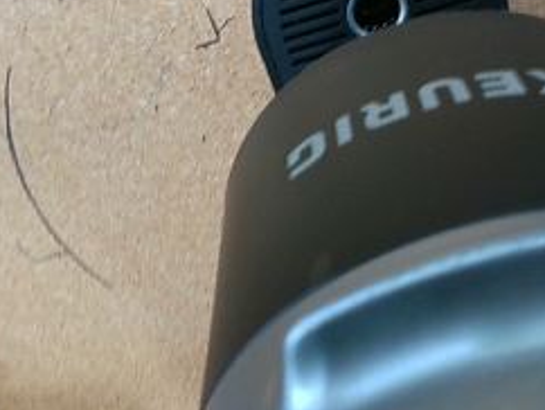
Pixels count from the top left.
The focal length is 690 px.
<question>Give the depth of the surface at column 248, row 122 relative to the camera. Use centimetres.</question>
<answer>38.8 cm.</answer>
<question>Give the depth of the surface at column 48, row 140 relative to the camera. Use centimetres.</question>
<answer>39.8 cm.</answer>
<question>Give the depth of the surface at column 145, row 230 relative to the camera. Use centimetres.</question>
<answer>43.3 cm.</answer>
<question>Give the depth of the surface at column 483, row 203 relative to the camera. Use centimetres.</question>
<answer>9.6 cm.</answer>
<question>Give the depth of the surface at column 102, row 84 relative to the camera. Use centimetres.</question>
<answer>37.7 cm.</answer>
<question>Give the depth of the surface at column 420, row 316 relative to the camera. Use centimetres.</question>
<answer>9.5 cm.</answer>
